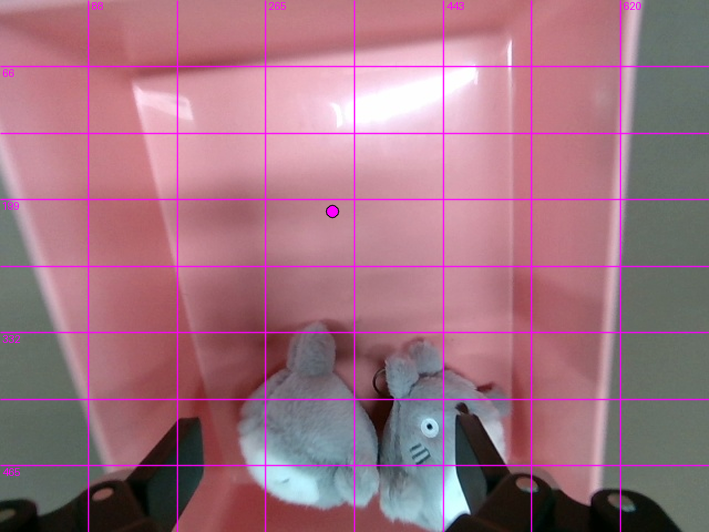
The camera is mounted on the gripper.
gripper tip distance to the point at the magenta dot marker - 5 inches.
